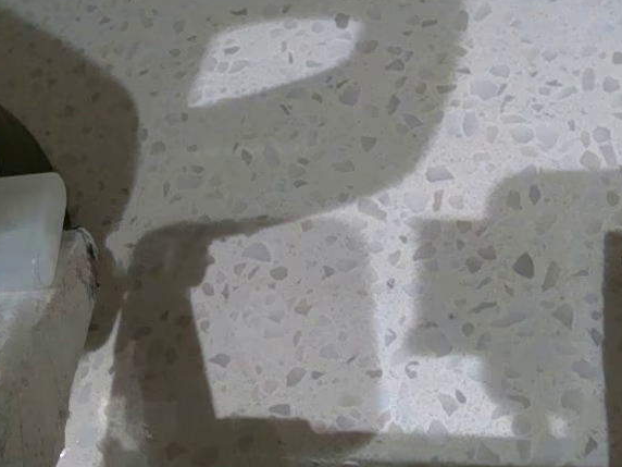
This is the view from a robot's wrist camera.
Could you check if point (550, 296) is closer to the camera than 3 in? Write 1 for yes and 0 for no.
0
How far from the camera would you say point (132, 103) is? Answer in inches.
~6.4 in
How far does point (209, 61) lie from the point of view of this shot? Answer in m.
~0.161 m
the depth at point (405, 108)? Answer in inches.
~5.8 in
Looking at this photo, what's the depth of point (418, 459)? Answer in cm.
~12.0 cm
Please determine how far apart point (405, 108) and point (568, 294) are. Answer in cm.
~5.0 cm
